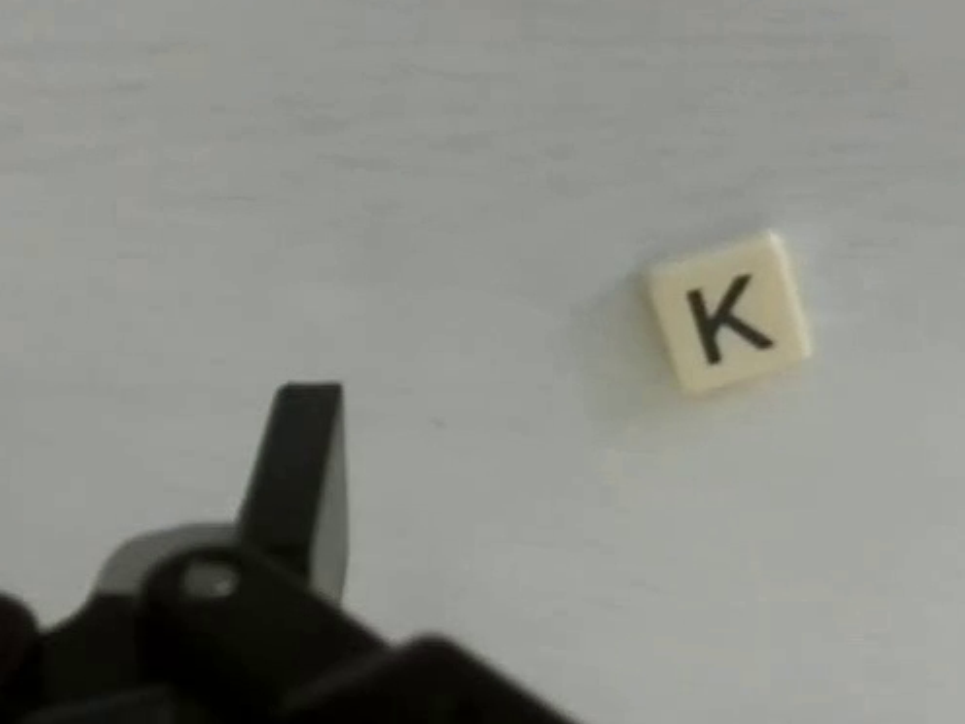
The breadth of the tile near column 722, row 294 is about 19 millimetres.
